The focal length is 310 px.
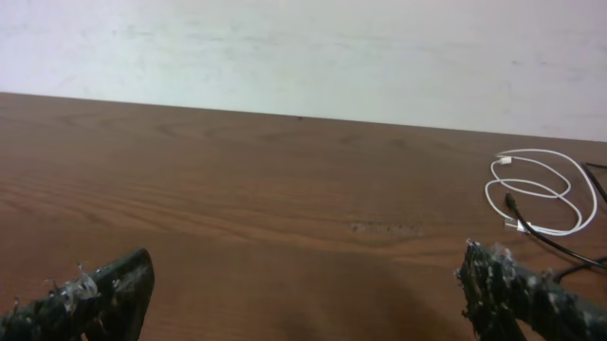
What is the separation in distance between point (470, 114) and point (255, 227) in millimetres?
468

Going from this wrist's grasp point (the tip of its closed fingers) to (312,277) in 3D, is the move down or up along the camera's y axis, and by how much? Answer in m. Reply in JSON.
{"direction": "down", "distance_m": 0.069}

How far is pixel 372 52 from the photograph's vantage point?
544 millimetres

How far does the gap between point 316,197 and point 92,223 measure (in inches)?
10.38

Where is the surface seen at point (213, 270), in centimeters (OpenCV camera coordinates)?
(-8.4, 9.9, 29.8)

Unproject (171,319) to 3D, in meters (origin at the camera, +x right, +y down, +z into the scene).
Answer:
(-0.108, 0.126, 0.254)

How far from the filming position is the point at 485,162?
1.604ft

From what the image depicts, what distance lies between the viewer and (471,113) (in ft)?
1.892

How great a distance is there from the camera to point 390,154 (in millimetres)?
500

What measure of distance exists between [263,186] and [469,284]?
13.45 inches

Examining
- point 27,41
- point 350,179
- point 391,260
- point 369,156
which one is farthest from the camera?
point 27,41

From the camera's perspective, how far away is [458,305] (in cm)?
27.3

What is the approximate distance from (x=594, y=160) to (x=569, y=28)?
0.219 m

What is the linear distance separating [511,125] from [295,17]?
0.449 meters

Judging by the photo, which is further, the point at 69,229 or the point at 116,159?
the point at 116,159

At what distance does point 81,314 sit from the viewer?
65mm

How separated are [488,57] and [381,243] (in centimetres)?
40.7

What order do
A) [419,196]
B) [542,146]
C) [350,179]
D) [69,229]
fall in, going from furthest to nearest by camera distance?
1. [542,146]
2. [350,179]
3. [419,196]
4. [69,229]

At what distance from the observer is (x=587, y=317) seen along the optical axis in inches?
2.34

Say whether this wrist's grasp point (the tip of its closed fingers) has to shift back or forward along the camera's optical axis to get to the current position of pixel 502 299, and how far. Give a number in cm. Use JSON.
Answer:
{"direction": "back", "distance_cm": 1.8}

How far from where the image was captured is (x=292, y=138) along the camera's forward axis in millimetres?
539

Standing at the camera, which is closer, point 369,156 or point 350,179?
point 350,179

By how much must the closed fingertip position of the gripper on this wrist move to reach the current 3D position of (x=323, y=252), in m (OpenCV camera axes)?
(0.025, 0.053, 0.227)

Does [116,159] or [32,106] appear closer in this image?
[116,159]

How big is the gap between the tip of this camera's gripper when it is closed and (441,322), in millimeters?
225

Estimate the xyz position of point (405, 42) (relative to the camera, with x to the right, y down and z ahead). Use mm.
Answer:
(181, -219, 529)

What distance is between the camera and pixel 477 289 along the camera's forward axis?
0.088 meters
